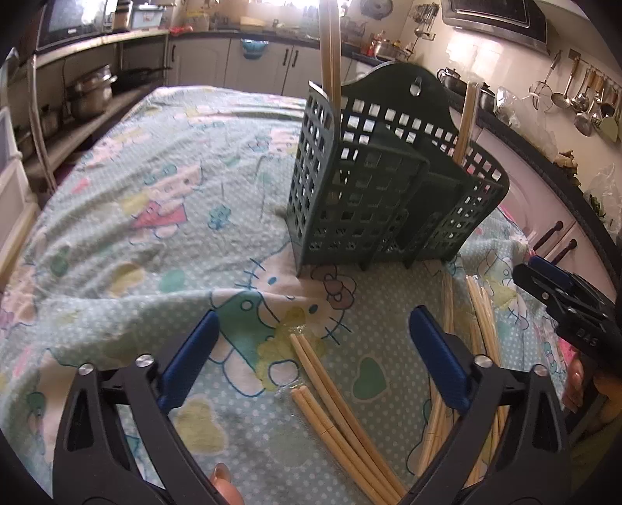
Operator: Quick check: how far is the spot at pixel (159, 336) from the spot at pixel (192, 216), in inches?
Robot: ~4 in
Operator: camera to the spot at pixel (397, 255) distance pls
I need it in inches.
Robot: ~8 in
Operator: Guess how far the spot at pixel (159, 336) is from the lens. I need it in inches.
Robot: ~5 in
Operator: the spot at pixel (282, 450) or the spot at pixel (232, 357) nearer to camera
Robot: the spot at pixel (282, 450)
Operator: please estimate depth for the spot at pixel (195, 218)
I need it in inches.
Robot: ~7 in
Operator: Find the depth of the spot at pixel (323, 266). I need it in inches.
Robot: ~7 in
Operator: How far would I have to move to get from the spot at pixel (232, 357) to the spot at pixel (397, 255) in a straight line, in inches?
Robot: ~6 in
Operator: Tell me the distance from the viewpoint to the spot at pixel (192, 216). I need it in inches.
Robot: ~7 in
